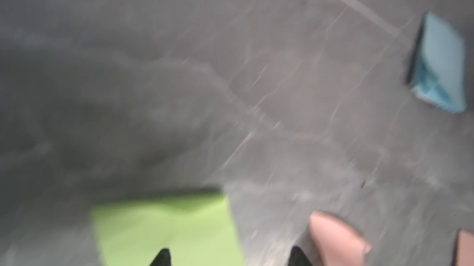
**Question:** From the camera's viewpoint, should the curled pink page at <344, 248> be moved right or left to close the sideways gap to the green square at <188, 224>?
**Answer:** left

**Question:** To put the curled pink page at <344, 248> at the image centre by sliding the object itself, should it move right or left?
**Answer:** left

